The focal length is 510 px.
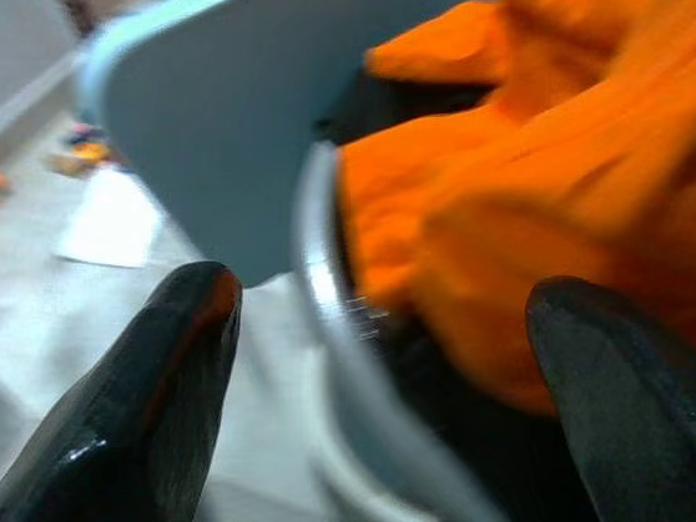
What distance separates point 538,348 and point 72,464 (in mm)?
78

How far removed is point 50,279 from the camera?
94.4 centimetres

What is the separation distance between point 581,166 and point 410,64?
0.165 meters

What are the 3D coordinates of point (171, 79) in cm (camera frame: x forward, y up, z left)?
(23.9, 8.6, 8.4)

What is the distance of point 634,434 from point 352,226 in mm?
158

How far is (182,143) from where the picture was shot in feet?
0.850

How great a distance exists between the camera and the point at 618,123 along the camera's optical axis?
3.74 inches

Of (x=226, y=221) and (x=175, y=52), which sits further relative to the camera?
(x=226, y=221)

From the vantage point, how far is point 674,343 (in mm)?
69

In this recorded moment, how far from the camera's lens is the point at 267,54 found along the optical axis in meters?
0.259

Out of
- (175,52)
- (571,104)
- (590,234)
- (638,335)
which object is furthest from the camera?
(175,52)

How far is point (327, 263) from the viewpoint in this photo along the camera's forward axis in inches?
8.36

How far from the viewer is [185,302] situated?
0.077m

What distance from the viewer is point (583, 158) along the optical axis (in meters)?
0.096

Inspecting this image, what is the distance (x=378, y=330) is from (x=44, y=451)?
5.43 inches

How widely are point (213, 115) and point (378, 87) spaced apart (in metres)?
0.086

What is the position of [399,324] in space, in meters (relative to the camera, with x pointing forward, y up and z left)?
(0.186, -0.024, -0.019)

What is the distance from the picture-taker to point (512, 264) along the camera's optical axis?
0.113 meters

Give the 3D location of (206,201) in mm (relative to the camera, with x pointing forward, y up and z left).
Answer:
(285, 34, 80)

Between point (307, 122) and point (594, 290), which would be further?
point (307, 122)

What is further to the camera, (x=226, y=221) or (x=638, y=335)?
(x=226, y=221)

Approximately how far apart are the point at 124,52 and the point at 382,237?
0.144m

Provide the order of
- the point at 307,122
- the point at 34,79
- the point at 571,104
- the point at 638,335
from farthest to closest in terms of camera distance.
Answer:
the point at 34,79, the point at 307,122, the point at 571,104, the point at 638,335
